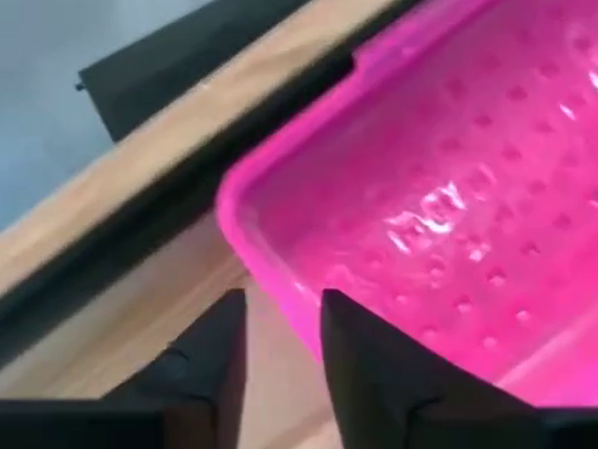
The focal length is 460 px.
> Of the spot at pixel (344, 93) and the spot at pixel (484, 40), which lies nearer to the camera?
It's the spot at pixel (344, 93).
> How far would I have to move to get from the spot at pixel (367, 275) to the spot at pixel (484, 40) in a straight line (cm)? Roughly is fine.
10 cm
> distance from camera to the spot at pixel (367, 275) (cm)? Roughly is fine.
Looks like 18 cm.
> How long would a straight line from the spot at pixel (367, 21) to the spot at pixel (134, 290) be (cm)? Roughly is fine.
My estimate is 14 cm.
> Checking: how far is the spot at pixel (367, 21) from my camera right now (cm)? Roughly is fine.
Around 18 cm.
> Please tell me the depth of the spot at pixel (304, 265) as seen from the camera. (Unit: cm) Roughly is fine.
About 17 cm.
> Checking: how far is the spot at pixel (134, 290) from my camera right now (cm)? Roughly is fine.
17 cm from the camera.
